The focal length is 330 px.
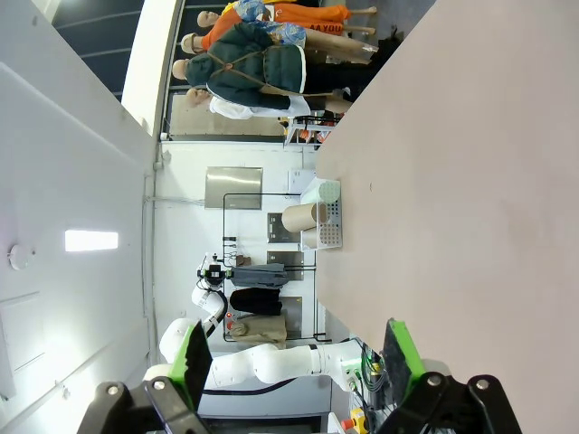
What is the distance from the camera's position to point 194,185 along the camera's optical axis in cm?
410.9

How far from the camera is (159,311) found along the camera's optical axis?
156.44 inches

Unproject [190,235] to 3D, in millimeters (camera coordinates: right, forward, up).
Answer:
(-1285, 4075, -81)

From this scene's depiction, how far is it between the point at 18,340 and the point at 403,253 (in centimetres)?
206.0

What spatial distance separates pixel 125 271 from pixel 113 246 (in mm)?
396

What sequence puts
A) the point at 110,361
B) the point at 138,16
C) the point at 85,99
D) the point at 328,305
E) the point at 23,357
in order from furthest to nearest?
the point at 138,16 → the point at 110,361 → the point at 85,99 → the point at 23,357 → the point at 328,305

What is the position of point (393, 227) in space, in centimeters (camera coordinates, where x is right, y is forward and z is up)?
(18.9, 59.1, 0.3)

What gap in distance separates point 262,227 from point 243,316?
119.5 centimetres

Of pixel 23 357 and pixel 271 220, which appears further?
pixel 271 220

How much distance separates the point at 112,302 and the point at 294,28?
113.20 inches

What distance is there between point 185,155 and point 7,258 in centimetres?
299.1

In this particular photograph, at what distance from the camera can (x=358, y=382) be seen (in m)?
1.01

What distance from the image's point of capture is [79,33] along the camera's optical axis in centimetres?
364.1

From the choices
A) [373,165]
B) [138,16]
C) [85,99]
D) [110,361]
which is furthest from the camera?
[138,16]

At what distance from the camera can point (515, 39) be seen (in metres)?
0.25

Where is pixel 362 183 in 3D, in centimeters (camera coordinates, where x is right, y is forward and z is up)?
(16.7, 75.3, 10.8)

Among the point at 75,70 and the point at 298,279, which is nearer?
the point at 75,70

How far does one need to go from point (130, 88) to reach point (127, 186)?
156.6cm

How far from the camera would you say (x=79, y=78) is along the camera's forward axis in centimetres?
193.3

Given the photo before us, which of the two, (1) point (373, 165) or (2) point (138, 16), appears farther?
(2) point (138, 16)

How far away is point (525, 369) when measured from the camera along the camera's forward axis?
248 mm

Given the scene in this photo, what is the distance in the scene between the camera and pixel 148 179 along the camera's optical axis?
3.79 m

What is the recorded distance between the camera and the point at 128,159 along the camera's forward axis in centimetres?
317.1
